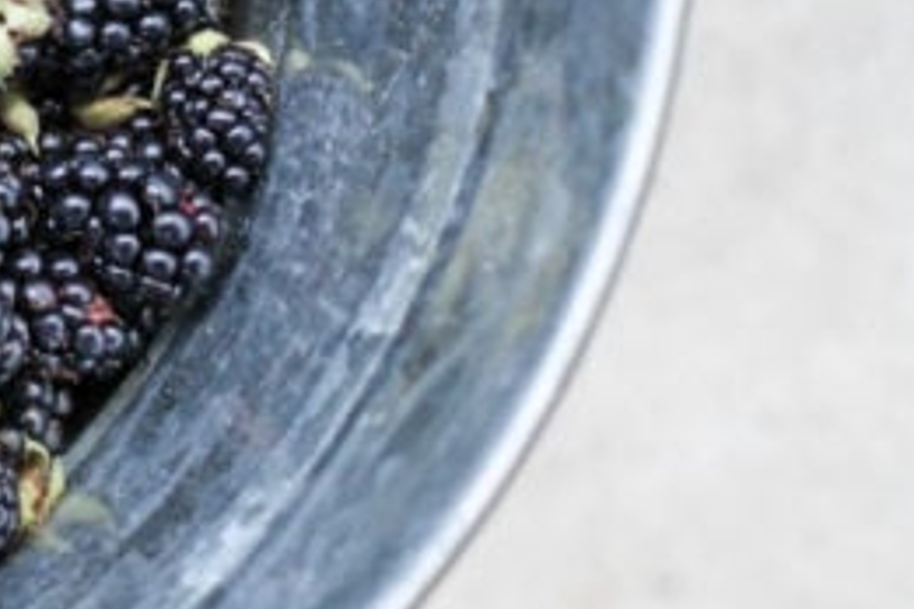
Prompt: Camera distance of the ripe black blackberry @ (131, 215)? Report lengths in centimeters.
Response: 49 cm

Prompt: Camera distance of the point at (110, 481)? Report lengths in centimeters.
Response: 50 cm

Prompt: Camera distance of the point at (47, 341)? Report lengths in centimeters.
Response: 49 cm

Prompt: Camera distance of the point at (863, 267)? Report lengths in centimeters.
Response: 63 cm

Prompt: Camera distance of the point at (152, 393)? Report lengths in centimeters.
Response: 51 cm

